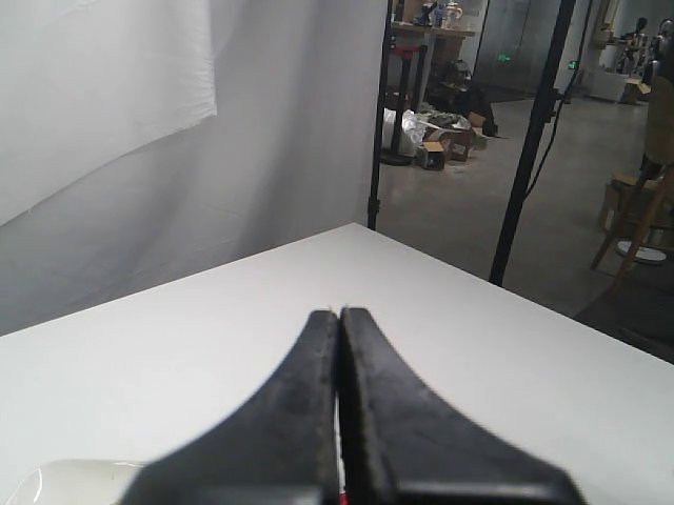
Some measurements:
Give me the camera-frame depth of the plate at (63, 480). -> roughly 44.5 centimeters
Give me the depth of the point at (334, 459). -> roughly 6.0 centimeters
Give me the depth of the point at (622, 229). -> roughly 276.2 centimeters
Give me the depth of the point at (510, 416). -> roughly 58.9 centimeters
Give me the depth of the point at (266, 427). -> roughly 6.8 centimeters
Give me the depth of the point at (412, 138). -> roughly 371.0 centimeters
